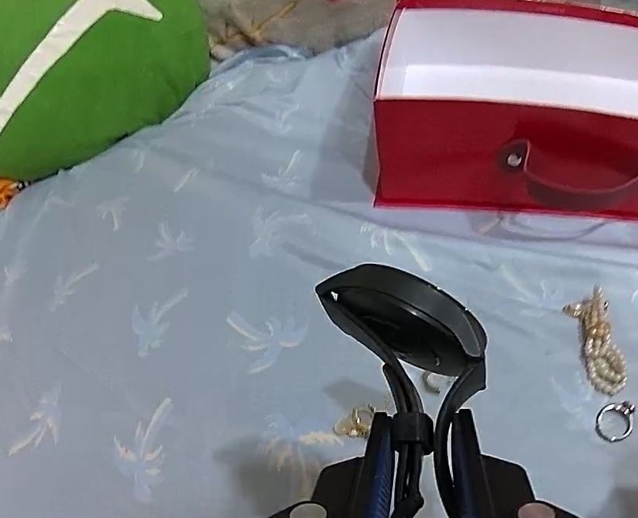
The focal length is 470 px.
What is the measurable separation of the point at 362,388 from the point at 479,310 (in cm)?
8.6

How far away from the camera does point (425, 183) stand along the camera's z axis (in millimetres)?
339

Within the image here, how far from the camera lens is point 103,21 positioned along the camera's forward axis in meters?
0.480

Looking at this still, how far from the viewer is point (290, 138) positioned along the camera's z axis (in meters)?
0.445

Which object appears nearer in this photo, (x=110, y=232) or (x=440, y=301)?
(x=440, y=301)

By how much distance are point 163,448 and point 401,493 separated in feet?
0.539

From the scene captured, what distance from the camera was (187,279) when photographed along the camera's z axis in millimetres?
324

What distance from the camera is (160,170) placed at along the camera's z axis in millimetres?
444

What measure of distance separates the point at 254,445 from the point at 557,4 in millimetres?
497

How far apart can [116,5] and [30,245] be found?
0.306m

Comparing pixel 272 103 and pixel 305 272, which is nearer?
pixel 305 272

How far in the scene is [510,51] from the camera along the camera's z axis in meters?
0.466

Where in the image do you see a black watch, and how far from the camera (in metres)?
[402, 324], 0.127 metres

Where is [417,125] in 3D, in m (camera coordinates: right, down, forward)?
(0.063, -0.090, 0.303)

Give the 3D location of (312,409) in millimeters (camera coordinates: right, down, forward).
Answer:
(-5, 78, 238)

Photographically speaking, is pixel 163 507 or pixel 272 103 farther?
pixel 272 103

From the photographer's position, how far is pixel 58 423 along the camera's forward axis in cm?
25.1

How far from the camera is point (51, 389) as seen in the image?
270 mm
